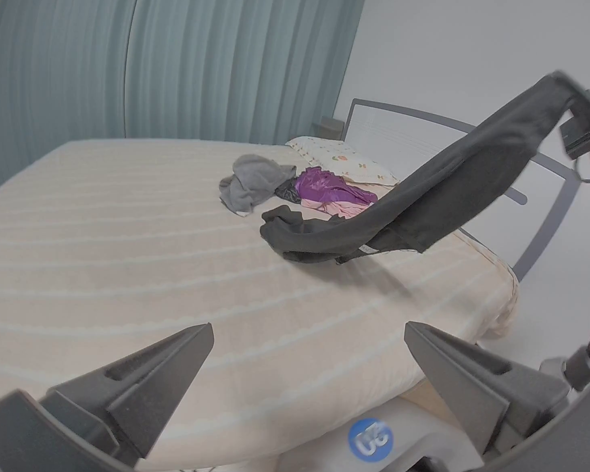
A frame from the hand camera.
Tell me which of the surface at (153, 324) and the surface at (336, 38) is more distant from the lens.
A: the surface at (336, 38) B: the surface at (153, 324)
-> A
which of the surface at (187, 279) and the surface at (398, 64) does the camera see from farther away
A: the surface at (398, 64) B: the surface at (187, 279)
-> A
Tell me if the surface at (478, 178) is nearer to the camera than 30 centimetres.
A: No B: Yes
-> B
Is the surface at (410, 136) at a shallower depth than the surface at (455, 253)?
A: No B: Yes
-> A
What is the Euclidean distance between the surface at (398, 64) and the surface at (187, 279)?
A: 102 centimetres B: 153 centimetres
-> B
